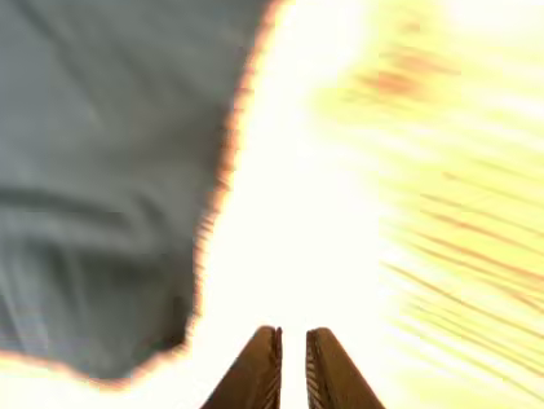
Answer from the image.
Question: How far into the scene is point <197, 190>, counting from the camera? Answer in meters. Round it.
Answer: 0.15 meters.

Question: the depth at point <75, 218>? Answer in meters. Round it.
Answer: 0.17 meters.

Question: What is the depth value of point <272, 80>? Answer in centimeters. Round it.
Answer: 13 centimeters.

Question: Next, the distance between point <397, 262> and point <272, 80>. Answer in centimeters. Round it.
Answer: 8 centimeters.

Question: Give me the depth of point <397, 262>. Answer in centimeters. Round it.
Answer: 15 centimeters.

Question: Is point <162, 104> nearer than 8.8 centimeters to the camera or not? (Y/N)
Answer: N.

